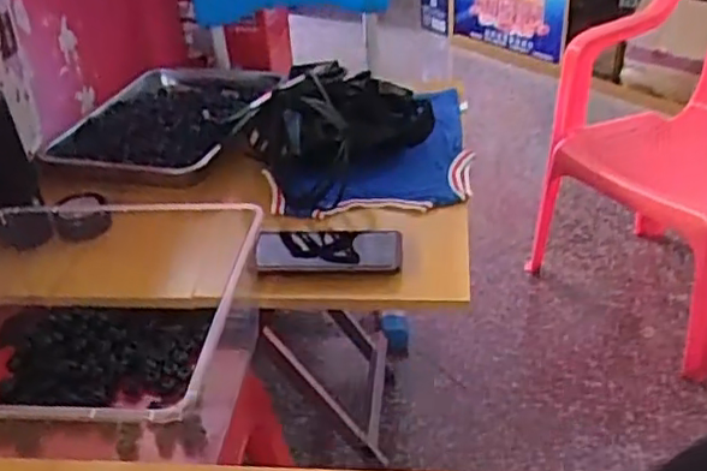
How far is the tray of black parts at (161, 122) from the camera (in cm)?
110.2
